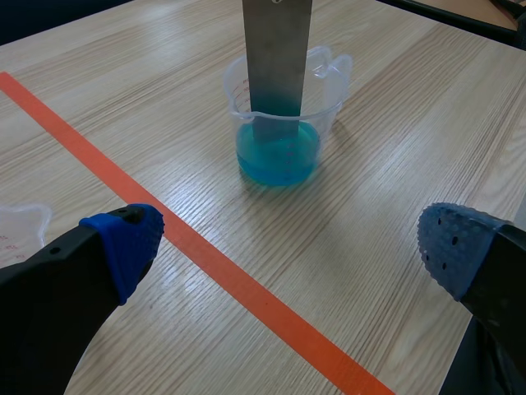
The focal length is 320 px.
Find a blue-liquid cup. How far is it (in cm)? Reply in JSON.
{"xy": [278, 148], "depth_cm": 25.2}
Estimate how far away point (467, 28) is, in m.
0.520
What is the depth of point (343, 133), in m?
0.338
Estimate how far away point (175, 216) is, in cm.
27.0
